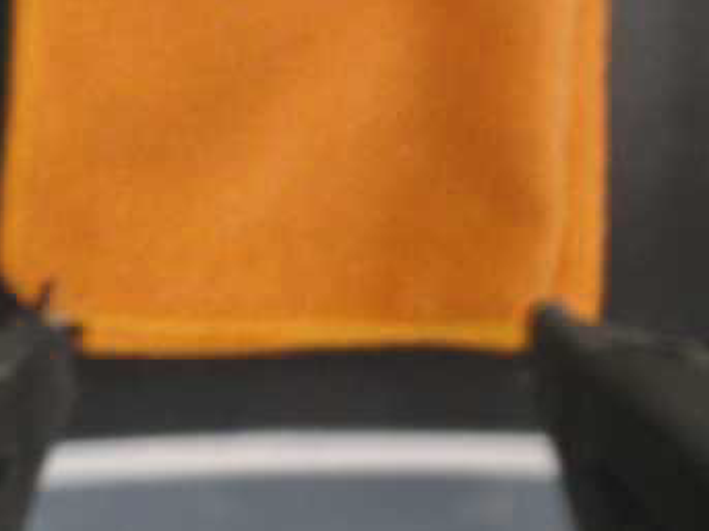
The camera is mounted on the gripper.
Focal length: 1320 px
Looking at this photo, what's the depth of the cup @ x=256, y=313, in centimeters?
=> Cup not found.
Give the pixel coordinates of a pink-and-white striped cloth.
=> Not in view.
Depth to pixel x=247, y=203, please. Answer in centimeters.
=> 34.2 cm.
